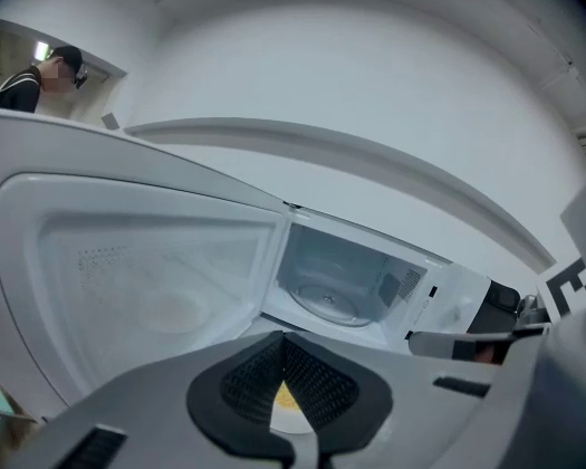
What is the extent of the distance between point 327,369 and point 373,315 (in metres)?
0.434

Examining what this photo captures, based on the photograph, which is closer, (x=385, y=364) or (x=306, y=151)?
(x=385, y=364)

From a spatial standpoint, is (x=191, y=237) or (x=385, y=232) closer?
(x=191, y=237)

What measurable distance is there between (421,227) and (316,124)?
2.802ft

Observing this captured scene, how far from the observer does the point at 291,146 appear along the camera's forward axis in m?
1.045

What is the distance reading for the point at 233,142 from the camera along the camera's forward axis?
112.6cm

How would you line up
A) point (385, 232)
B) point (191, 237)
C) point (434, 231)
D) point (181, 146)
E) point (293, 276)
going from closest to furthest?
1. point (191, 237)
2. point (385, 232)
3. point (293, 276)
4. point (434, 231)
5. point (181, 146)

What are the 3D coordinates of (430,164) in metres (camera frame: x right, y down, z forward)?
(0.746, -0.396, 0.762)

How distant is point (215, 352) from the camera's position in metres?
0.068

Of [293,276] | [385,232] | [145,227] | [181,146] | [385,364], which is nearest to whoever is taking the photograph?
[385,364]

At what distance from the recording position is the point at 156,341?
10.8 cm

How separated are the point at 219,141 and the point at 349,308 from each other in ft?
4.493

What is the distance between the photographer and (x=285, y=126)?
94.7 cm

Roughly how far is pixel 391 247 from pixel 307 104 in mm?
974

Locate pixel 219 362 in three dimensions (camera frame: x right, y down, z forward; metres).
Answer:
(-0.033, 0.058, 0.060)

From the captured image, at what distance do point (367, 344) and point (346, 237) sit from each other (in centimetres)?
23.5

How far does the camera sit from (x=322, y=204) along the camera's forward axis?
3.362 feet

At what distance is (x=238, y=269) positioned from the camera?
0.224 m

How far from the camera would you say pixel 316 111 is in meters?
0.858

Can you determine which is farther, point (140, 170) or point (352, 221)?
point (352, 221)

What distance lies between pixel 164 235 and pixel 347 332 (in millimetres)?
359

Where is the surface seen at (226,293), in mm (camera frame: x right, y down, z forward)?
(-91, 78, 208)

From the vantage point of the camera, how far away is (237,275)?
22.5 centimetres
